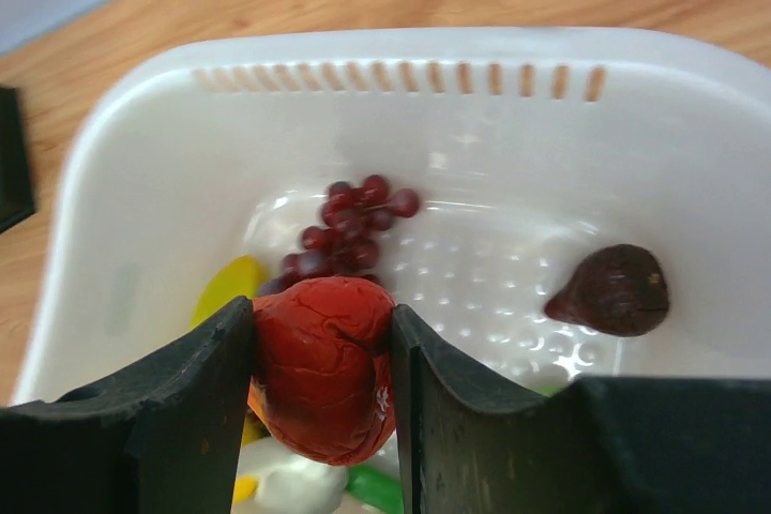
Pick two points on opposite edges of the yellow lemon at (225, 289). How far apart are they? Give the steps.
True size ≈ 5.6 cm
Edges: (194, 311), (260, 267)
Apparent size = sqrt((260 - 194)^2 + (311 - 267)^2) = 79 px
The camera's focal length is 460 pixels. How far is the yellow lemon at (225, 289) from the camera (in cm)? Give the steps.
Depth = focal length * true size / apparent size = 460 * 5.6 / 79 = 32.6 cm
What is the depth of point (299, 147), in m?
0.29
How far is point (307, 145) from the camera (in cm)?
28.1
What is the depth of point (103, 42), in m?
0.48
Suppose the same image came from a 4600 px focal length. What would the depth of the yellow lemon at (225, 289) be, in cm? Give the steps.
Depth = focal length * true size / apparent size = 4600 * 5.6 / 79 = 326.1 cm
